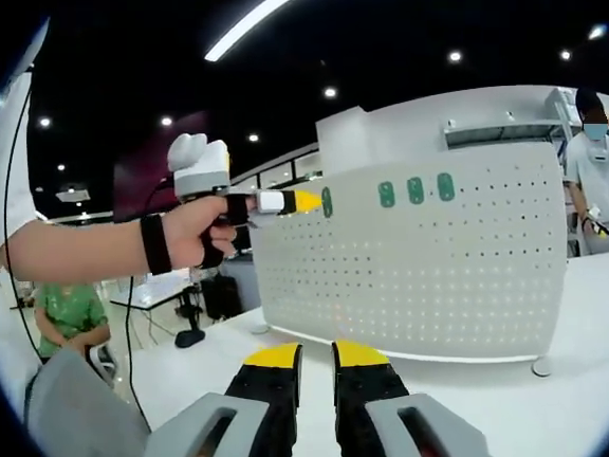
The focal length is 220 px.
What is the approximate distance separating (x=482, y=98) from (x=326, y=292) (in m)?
3.066

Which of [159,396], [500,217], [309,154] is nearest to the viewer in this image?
[500,217]

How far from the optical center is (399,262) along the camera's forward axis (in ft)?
1.181

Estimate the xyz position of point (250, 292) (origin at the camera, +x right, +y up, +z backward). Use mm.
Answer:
(-637, -735, -2466)

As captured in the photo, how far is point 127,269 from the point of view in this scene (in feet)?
0.576

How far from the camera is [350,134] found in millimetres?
2713

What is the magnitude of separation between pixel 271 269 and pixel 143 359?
0.449m

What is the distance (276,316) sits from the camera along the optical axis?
0.586 metres

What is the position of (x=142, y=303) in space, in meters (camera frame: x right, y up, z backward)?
(-0.560, -0.245, -0.585)

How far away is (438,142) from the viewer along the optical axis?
2.222 meters

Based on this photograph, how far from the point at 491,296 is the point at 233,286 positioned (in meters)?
2.680

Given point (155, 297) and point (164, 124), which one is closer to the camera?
point (155, 297)

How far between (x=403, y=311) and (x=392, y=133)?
2.803 m

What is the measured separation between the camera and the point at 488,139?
168.0cm

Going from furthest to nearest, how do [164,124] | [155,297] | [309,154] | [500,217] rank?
[309,154] > [164,124] > [155,297] > [500,217]

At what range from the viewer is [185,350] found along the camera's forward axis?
0.468 m

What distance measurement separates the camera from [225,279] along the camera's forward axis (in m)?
2.598

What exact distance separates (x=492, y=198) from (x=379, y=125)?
113.72 inches

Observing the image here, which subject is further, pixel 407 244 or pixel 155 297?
pixel 155 297

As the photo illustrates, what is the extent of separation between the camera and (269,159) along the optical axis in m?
4.619

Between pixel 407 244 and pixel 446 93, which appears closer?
pixel 407 244

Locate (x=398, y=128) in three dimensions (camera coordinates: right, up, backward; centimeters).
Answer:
(119.9, 132.2, -253.1)

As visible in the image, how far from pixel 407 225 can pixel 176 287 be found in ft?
2.701
